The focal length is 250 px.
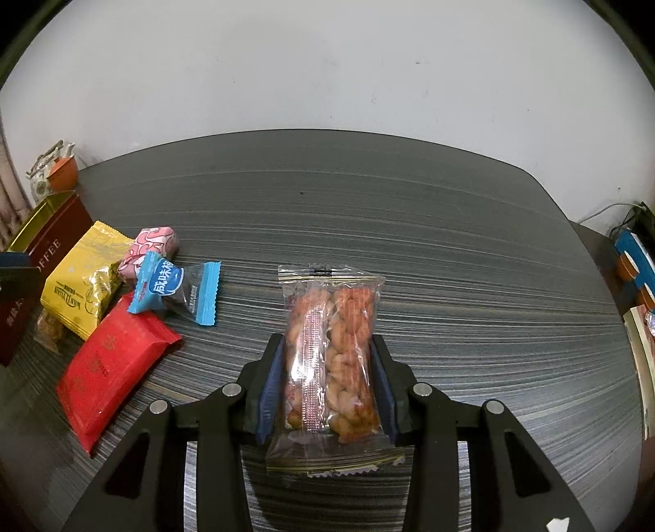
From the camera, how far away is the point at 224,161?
0.278 m

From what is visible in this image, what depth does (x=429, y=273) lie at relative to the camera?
16.3 cm

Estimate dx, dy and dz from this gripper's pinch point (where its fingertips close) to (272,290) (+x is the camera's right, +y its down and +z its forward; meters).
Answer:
(-0.034, -0.029, 0.025)

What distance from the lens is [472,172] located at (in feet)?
0.895

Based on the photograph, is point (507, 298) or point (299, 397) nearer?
point (299, 397)

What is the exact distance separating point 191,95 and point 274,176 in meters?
0.274

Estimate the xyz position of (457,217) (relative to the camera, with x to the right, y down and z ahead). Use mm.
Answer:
(121, -56, 205)

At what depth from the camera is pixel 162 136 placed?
35.6 cm

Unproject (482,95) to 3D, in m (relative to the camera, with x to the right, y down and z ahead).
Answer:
(0.237, -0.277, 0.250)

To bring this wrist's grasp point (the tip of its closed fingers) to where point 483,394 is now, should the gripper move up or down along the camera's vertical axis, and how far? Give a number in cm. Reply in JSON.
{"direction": "down", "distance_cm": 2.8}

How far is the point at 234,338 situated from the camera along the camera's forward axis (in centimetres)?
13.2

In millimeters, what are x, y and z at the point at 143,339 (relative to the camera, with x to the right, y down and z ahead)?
(-104, 35, 113)

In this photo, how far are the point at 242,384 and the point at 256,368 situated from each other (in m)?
0.010

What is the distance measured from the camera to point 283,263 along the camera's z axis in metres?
0.167

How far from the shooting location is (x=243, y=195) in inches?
8.80

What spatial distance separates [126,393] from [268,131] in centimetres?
39.1

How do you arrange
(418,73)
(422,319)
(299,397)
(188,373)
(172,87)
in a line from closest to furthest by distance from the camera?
(299,397) → (188,373) → (422,319) → (418,73) → (172,87)

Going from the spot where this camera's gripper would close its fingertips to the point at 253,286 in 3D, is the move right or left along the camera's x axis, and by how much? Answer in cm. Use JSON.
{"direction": "left", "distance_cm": 4.7}

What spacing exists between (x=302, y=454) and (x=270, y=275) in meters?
0.110

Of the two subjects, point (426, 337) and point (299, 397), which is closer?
point (299, 397)

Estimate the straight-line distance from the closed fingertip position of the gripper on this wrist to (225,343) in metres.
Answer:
0.057

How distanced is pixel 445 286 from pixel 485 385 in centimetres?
7.1

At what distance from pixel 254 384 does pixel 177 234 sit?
170 mm

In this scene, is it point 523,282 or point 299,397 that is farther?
point 523,282

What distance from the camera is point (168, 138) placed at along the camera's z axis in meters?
0.360

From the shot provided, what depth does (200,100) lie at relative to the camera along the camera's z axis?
30.6cm

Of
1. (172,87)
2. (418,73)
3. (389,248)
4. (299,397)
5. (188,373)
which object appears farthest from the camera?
(172,87)
